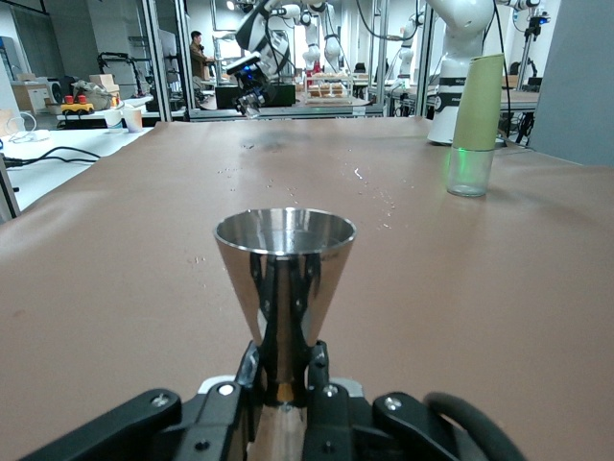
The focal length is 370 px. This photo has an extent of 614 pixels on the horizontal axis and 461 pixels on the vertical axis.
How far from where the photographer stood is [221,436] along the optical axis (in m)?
0.089

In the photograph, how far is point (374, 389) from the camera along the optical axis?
0.272 metres

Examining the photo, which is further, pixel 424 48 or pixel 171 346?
pixel 424 48

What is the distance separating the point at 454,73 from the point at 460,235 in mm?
726

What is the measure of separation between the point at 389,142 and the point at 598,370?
38.11 inches

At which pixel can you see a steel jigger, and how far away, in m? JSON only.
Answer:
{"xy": [284, 279], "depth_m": 0.106}

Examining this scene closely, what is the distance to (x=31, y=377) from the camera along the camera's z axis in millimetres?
284

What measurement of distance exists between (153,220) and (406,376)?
45.7cm

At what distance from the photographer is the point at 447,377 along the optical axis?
0.281 metres

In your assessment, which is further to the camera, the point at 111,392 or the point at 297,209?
the point at 111,392

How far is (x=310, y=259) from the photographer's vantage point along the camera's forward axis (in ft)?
0.342

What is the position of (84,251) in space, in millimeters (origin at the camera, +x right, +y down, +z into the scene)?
(-294, 22, 483)

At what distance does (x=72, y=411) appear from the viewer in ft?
0.838

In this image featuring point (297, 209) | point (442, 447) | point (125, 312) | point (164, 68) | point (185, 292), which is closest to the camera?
point (442, 447)

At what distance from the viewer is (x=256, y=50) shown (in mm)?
1209

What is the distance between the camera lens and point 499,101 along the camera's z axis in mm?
615

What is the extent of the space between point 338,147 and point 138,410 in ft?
3.431

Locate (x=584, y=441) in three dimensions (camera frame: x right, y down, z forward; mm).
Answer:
(173, 130, 233)
